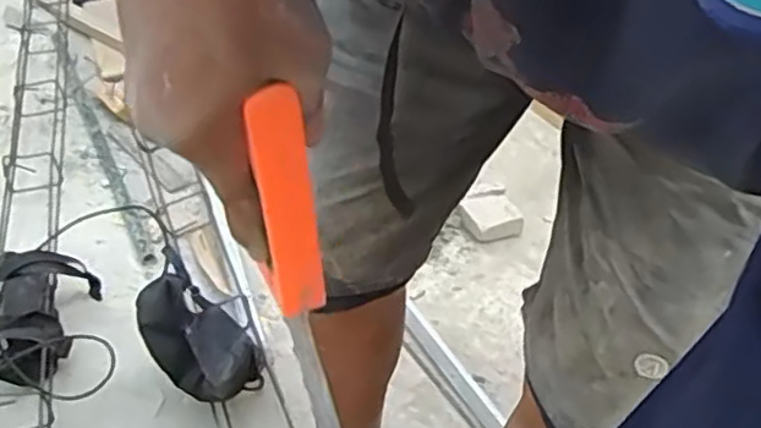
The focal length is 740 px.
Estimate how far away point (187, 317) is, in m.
1.02
